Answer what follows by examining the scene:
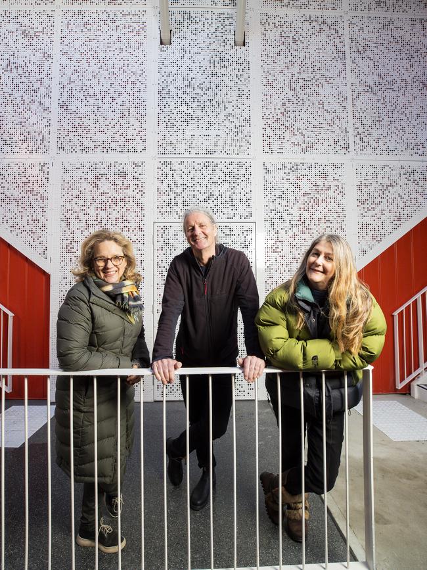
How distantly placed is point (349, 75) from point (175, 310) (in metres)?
3.85

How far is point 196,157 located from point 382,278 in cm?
270

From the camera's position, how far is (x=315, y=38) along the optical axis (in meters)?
3.99

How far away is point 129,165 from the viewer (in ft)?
12.8

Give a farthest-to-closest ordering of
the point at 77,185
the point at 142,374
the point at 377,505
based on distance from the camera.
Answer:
the point at 77,185, the point at 377,505, the point at 142,374

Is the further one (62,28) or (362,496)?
(62,28)

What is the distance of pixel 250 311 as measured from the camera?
1.92 m

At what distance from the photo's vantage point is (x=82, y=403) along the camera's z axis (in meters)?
1.58

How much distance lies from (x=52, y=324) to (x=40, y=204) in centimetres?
140

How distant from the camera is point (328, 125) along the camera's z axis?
3986 mm

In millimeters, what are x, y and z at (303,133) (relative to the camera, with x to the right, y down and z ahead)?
(1072, -1806, 3979)

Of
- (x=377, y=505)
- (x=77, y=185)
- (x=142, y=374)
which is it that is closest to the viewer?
(x=142, y=374)

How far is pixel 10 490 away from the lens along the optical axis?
2.22m

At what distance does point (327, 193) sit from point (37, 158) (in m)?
3.44

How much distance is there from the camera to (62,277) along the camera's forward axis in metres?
3.88

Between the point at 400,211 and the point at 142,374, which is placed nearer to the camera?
the point at 142,374

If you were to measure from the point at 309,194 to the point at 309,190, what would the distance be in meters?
0.04

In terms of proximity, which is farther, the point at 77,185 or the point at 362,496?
the point at 77,185

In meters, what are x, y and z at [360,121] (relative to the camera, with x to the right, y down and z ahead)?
(1.78, -1.97, 4.01)

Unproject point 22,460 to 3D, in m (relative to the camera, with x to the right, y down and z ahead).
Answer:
(-1.50, 1.38, 2.61)

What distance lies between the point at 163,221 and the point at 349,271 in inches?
108

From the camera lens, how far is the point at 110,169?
3889 mm

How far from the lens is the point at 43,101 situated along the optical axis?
12.8 feet
